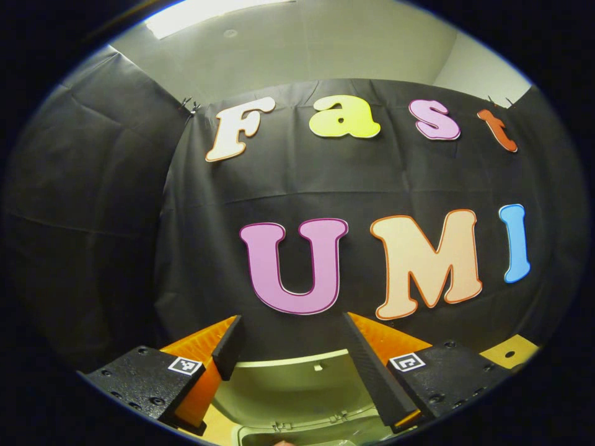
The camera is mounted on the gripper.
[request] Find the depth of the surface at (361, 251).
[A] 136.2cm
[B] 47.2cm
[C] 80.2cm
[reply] [B]
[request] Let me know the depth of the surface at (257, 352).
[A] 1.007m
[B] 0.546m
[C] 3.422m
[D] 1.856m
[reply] [B]
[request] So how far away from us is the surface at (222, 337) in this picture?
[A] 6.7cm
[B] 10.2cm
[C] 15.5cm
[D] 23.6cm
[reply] [B]
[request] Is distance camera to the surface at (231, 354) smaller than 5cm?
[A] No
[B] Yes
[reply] [A]
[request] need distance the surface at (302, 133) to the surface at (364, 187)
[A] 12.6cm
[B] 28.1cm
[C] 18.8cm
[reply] [B]
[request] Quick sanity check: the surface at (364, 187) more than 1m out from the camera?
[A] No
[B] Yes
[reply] [A]
